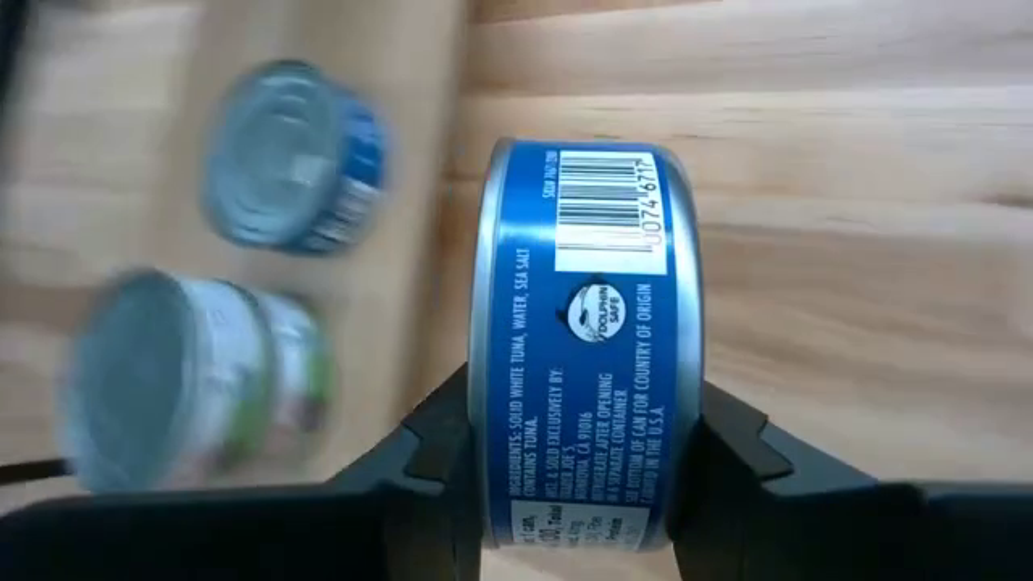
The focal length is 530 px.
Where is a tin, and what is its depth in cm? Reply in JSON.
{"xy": [586, 317], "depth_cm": 7.4}
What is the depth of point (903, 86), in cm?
20.2
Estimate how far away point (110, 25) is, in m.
0.45
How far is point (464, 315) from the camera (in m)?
0.27
